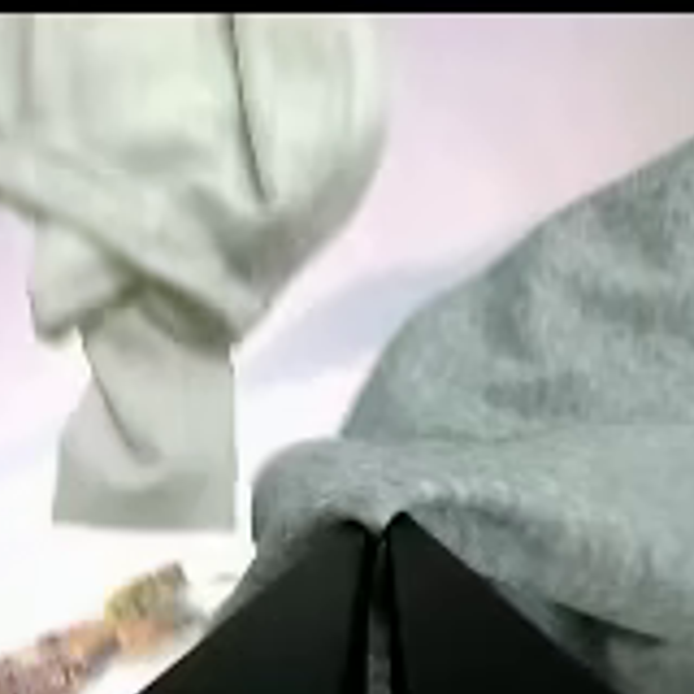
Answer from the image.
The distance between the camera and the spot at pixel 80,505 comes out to 56.7 cm.
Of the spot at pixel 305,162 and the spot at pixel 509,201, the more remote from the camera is the spot at pixel 509,201.
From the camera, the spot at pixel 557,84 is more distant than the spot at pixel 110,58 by 20.1 cm.
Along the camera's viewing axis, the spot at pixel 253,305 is 59.0 cm out.
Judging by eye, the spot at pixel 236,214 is 55.8 cm from the camera.
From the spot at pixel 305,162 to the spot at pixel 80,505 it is 22.4 cm.
